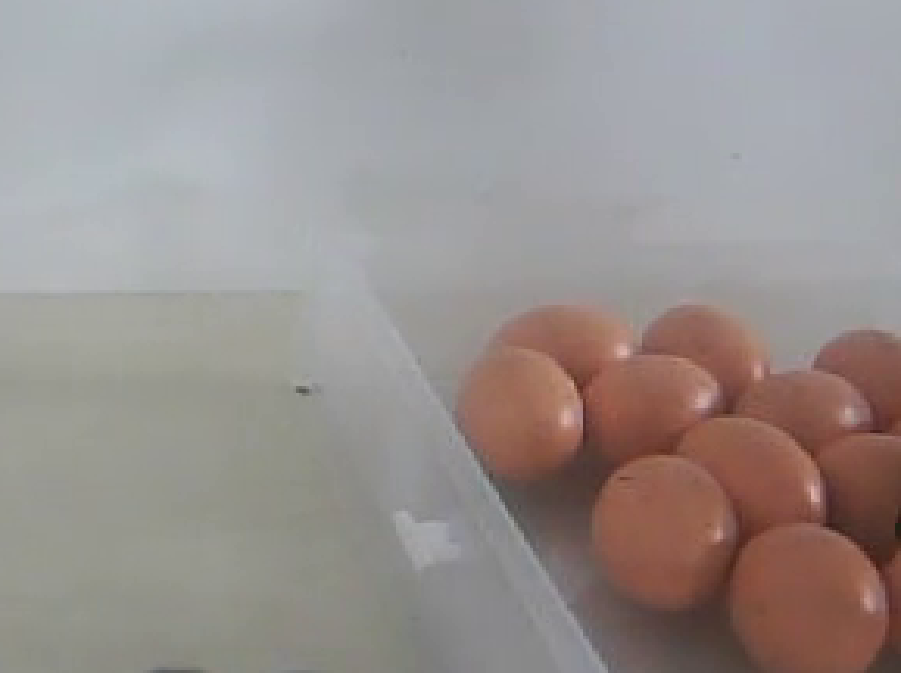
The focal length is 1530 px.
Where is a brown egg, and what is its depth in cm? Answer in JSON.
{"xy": [809, 599], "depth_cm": 40.8}
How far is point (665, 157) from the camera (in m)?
0.689
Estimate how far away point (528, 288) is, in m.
0.574
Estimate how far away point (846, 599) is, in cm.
40.4
